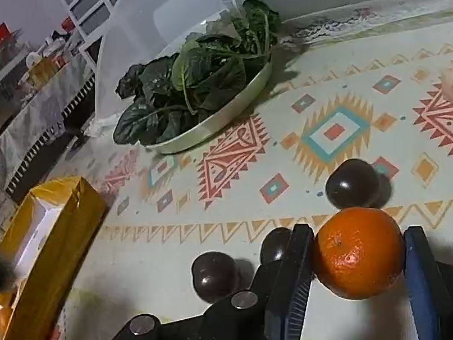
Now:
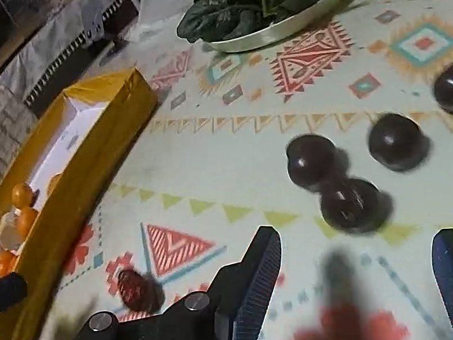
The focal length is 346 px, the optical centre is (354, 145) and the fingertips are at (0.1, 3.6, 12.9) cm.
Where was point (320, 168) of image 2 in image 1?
[223, 284]
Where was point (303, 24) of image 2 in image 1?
[225, 120]
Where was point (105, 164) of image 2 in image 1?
[66, 268]
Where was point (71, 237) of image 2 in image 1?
[43, 336]
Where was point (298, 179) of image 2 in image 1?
[205, 295]
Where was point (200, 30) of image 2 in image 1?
[133, 136]
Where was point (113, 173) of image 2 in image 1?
[73, 278]
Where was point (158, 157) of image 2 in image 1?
[106, 264]
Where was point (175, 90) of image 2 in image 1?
[122, 194]
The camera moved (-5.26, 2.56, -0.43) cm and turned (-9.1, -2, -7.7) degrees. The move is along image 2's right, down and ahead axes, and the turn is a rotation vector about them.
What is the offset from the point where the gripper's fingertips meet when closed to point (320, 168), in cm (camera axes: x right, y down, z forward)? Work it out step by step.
Match in image 1: (223, 284)
Lens distortion: too large to triangulate
Depth by eye ≈ 16.9 cm
Right of the camera = (x - centre x) × depth / focal length = (320 - 354) × 16.9 / 346 = -1.7 cm
Down from the camera = (y - centre y) × depth / focal length = (168 - 145) × 16.9 / 346 = 1.1 cm
Offset = (right, down, depth) - fingertips = (-1.7, 1.1, 16.9) - (0.1, 3.6, 12.9) = (-1.8, -2.5, 4.0) cm
Would closing now pinch that exact spot? no
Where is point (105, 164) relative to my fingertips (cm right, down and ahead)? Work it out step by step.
Match in image 1: (66, 268)
Lens distortion: too large to triangulate
Depth by eye ≈ 24.4 cm
Right of the camera ≈ -21.7 cm
Down from the camera ≈ 1.6 cm
Offset = (right, down, depth) - fingertips = (-21.7, 1.6, 24.4) - (0.1, 3.6, 12.9) = (-21.8, -2.0, 11.5) cm
Would closing now pinch that exact spot? no
